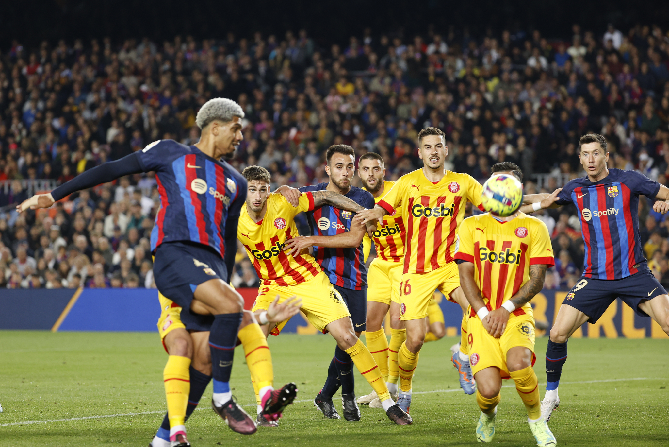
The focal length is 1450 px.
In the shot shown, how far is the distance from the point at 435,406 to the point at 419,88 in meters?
27.8

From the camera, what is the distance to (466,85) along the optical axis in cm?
4059

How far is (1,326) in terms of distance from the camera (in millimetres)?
34562

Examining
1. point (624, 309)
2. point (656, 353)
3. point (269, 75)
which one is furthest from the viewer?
point (269, 75)

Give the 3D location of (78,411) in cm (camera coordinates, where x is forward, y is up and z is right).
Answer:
(1333, -173, -235)

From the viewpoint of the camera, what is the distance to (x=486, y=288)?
11172 millimetres

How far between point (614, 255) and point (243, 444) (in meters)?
4.76

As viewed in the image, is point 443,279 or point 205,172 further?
point 443,279

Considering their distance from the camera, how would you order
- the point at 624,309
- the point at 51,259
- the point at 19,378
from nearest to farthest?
the point at 19,378, the point at 624,309, the point at 51,259

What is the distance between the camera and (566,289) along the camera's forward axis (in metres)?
29.8

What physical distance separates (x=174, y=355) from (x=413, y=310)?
4.57 metres

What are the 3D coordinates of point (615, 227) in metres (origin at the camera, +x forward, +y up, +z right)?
(13.84, -0.04, 2.69)

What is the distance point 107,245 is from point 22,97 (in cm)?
1246

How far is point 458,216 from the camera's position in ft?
47.5

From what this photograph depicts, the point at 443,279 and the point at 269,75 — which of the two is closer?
the point at 443,279

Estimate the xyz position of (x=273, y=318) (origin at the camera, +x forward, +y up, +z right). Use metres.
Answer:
(9.84, -0.65, -0.41)

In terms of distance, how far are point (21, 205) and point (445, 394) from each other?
7.88m

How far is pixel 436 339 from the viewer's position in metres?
19.3

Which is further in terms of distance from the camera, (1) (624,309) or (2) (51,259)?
(2) (51,259)

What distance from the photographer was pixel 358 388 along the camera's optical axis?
1702 cm

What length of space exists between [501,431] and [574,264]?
63.5 feet

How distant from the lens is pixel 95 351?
2552 centimetres

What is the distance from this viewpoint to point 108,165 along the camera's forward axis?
30.7 feet
